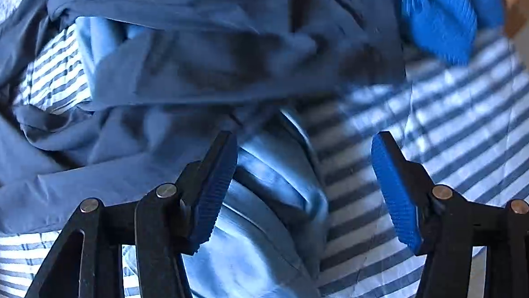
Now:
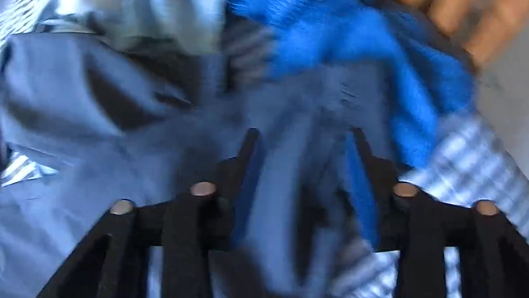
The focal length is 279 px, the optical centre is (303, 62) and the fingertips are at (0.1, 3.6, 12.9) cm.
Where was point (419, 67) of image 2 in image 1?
out of view
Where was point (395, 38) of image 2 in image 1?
out of view
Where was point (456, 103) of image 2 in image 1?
[491, 19]
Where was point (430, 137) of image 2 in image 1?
[469, 39]
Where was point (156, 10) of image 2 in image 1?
out of view
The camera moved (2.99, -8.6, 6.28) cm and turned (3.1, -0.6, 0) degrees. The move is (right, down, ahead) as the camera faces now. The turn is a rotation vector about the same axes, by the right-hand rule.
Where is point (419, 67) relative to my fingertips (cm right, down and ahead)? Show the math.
Same point in image 1: out of view, so can't triangulate
Depth by eye ≈ 22.3 cm
Right of the camera ≈ 9.9 cm
Down from the camera ≈ 0.4 cm
From the fingertips = (right, down, depth) − fingertips = (9.9, 0.4, 22.3) − (0.1, 3.6, 12.9) = (9.8, -3.2, 9.4) cm
Is that point where the fingertips would close? no
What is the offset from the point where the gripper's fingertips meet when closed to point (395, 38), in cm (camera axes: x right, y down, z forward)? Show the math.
Same point in image 1: out of view, so can't triangulate
Depth by eye ≈ 22.6 cm
Right of the camera ≈ 7.8 cm
Down from the camera ≈ -2.1 cm
From the fingertips = (right, down, depth) − fingertips = (7.8, -2.1, 22.6) − (0.1, 3.6, 12.9) = (7.7, -5.7, 9.7) cm
Is that point where the fingertips would close? no
